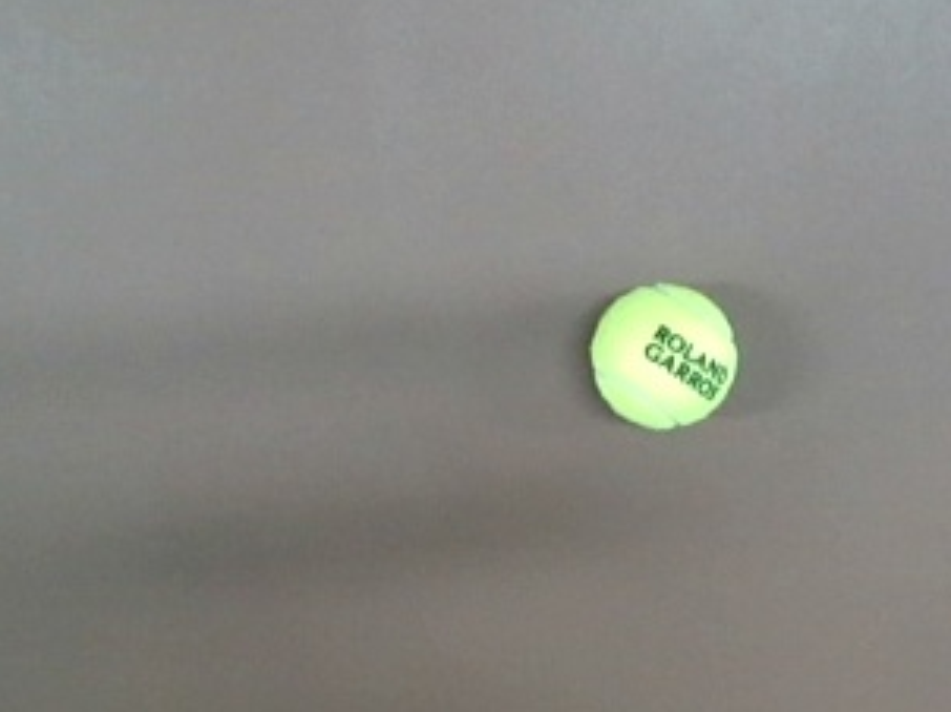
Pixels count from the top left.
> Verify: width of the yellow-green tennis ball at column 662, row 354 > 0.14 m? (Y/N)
N
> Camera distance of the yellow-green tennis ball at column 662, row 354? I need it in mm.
557 mm
